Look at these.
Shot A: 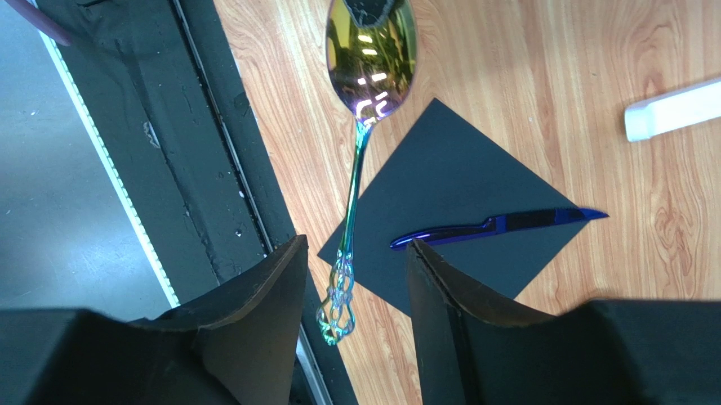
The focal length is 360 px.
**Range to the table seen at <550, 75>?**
Approximately 32.5 cm

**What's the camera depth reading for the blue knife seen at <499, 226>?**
Approximately 36.5 cm

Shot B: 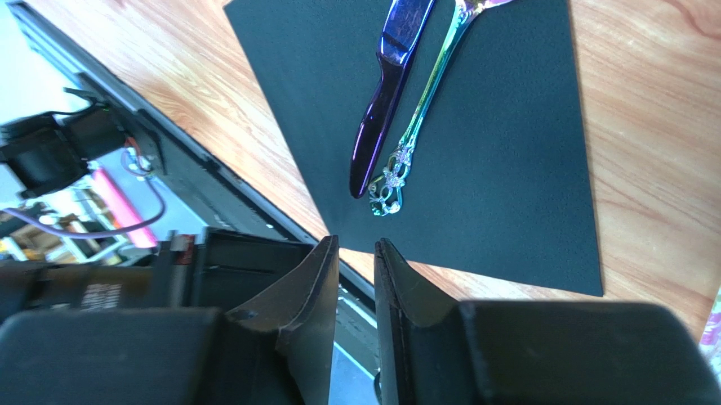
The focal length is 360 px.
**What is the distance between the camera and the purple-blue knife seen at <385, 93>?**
Approximately 19.2 cm

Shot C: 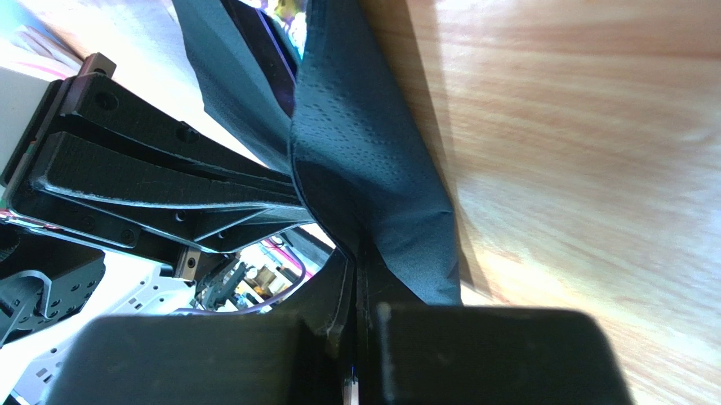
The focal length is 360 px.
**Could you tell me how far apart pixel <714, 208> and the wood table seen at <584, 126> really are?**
Approximately 2.4 cm

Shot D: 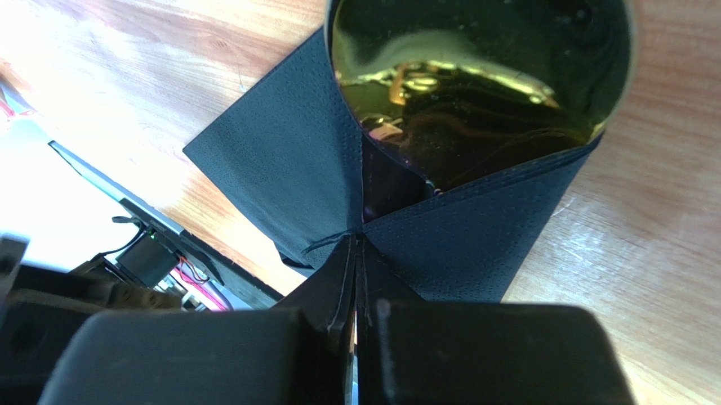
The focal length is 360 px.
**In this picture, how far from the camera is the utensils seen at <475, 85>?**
Approximately 6.9 cm

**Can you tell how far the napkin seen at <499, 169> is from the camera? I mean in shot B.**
Approximately 17.5 cm

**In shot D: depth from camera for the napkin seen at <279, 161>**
Approximately 14.5 cm

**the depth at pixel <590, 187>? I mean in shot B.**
Approximately 15.2 cm

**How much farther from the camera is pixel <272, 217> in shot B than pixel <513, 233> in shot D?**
29.1 cm

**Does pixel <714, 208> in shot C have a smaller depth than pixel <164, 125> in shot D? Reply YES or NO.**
YES

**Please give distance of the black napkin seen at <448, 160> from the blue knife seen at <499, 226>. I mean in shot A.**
Approximately 8.7 cm

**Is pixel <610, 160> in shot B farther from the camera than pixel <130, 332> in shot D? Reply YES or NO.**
YES

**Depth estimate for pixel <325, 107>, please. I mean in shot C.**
Approximately 9.6 cm

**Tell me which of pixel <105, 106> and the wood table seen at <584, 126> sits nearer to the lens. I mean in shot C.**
The wood table seen at <584, 126>

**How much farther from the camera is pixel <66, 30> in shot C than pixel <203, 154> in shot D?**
19.8 cm

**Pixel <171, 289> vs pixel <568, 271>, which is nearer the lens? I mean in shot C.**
Pixel <568, 271>

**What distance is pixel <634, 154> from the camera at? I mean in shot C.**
Approximately 6.1 cm

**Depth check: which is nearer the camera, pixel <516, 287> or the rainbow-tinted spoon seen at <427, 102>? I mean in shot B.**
The rainbow-tinted spoon seen at <427, 102>

